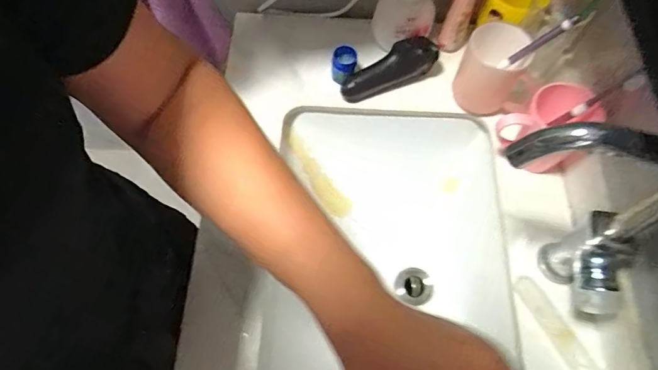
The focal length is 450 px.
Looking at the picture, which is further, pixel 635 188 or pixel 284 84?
pixel 284 84

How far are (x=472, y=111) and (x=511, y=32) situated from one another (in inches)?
4.61

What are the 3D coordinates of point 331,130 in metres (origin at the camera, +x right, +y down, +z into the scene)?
(0.004, -0.081, 0.664)

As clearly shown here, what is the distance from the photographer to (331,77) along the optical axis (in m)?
0.67

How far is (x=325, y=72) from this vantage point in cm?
66.5

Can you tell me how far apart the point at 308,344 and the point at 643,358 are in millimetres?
366

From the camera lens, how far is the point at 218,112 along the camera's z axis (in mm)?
330

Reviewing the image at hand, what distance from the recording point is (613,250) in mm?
455

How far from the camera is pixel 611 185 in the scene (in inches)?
21.24

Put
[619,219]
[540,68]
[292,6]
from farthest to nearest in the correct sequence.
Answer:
[292,6], [540,68], [619,219]

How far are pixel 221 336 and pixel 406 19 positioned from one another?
1.607 feet

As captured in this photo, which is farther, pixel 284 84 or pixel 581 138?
pixel 284 84

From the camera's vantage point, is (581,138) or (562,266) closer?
(581,138)

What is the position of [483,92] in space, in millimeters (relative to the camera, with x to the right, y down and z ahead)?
(210, -126, 608)

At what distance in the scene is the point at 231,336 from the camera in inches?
20.86

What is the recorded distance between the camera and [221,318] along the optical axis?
1.760 ft

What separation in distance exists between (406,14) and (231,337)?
0.49 meters

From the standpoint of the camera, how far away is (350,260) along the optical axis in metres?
0.30

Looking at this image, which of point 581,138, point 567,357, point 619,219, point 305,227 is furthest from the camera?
point 567,357

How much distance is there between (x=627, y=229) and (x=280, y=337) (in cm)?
39.4

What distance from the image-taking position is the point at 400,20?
2.106 feet

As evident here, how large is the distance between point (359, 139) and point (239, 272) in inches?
10.24

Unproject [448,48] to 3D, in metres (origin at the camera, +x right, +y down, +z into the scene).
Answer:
(0.186, -0.211, 0.691)
